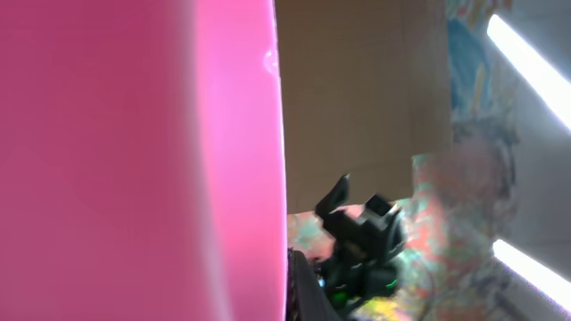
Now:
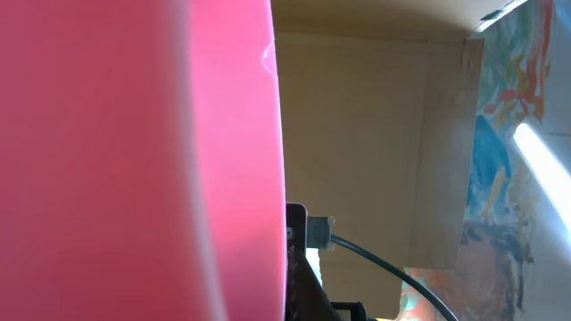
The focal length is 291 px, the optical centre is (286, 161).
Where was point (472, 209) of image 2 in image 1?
[460, 109]
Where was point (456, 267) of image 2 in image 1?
[451, 145]
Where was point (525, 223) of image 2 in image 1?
[509, 110]
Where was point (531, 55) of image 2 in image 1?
out of view
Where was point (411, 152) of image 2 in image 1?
[399, 62]
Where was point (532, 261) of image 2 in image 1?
[519, 141]
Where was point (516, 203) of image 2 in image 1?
[498, 94]
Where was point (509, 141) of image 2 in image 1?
[484, 37]
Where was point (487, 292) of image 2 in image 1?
[484, 178]
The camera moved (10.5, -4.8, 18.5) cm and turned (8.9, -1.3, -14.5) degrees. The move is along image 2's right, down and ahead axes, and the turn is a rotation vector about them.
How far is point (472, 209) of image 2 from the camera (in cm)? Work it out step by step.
Match in image 1: (460, 109)
Lens distortion: small
With the camera's turn undone = (460, 109) rotated by (-8.9, 1.3, 14.5) degrees = (470, 200)
Disparity in y = 200 - 209 = -9 px, too small to triangulate
Depth by eye ≈ 228.1 cm
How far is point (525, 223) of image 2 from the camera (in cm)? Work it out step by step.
Match in image 1: (509, 110)
Lens distortion: small
With the camera's turn undone = (509, 110) rotated by (-8.9, 1.3, 14.5) degrees = (520, 214)
Disparity in y = 214 - 223 = -9 px, too small to triangulate
Depth by eye ≈ 221.5 cm
